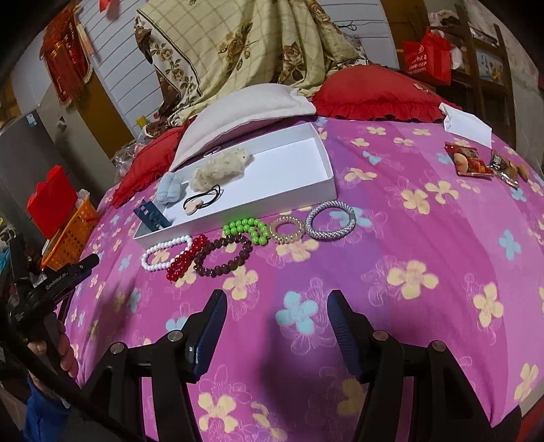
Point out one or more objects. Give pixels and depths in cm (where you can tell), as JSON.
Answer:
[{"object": "white paper", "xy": [469, 126]}, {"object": "white tray", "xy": [255, 208], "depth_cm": 25.4}]

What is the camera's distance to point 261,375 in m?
0.146

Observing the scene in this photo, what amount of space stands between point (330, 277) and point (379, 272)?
4.5 centimetres

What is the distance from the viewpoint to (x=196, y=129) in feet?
1.611

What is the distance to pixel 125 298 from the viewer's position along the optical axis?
0.879ft

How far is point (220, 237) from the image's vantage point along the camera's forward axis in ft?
0.894

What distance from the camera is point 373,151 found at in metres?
0.283

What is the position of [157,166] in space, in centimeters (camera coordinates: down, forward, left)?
(-23.9, 55.9, 37.0)

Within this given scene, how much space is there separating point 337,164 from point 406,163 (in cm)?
10.4

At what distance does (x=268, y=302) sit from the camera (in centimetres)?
18.8

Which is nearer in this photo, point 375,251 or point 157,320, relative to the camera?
point 375,251

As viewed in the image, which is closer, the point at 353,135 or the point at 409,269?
the point at 409,269

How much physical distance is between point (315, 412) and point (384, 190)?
9.46 inches

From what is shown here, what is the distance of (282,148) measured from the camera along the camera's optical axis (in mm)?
376

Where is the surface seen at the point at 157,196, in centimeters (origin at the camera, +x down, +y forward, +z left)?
(-8.9, 36.3, 23.1)

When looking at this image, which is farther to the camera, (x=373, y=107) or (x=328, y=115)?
(x=328, y=115)

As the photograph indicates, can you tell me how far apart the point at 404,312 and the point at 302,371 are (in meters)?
0.093

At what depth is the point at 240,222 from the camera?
26.6 cm
